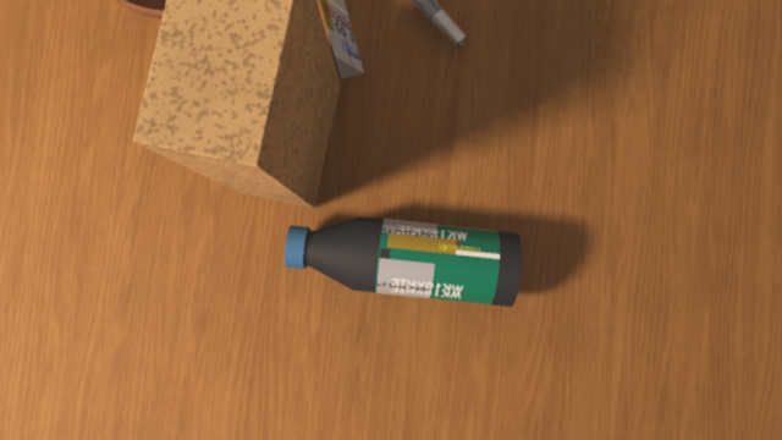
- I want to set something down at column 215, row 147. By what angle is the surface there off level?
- 0 degrees.
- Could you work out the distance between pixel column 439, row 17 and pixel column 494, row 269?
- 196 millimeters.
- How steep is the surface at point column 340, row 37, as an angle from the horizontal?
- 70 degrees.
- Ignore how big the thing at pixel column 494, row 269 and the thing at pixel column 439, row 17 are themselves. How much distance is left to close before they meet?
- 138 millimeters.
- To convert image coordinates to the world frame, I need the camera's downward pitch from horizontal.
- 86 degrees.
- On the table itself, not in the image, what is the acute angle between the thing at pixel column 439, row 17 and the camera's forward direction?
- 39 degrees.
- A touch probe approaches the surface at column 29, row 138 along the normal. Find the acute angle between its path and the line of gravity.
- 0 degrees.
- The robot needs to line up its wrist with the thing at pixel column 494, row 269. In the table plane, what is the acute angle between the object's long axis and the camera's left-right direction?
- 6 degrees.
